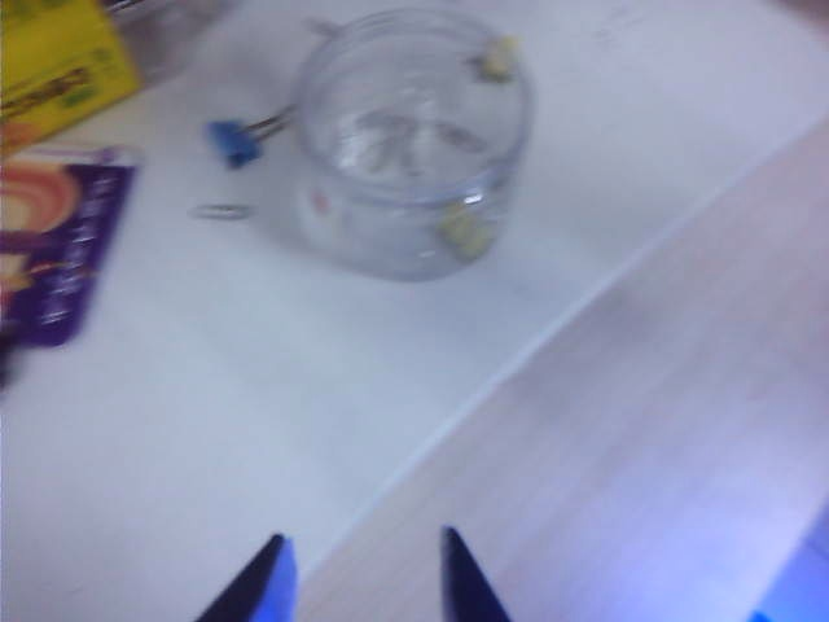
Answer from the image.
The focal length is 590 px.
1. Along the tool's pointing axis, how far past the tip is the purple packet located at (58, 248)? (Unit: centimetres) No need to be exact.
19 centimetres forward.
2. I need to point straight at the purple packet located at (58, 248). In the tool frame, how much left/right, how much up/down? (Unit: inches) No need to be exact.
It's 6 inches to the left and 1 inch down in the gripper's frame.
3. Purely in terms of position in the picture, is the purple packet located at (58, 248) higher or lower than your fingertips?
In the picture, the purple packet located at (58, 248) appears higher than the fingertips.
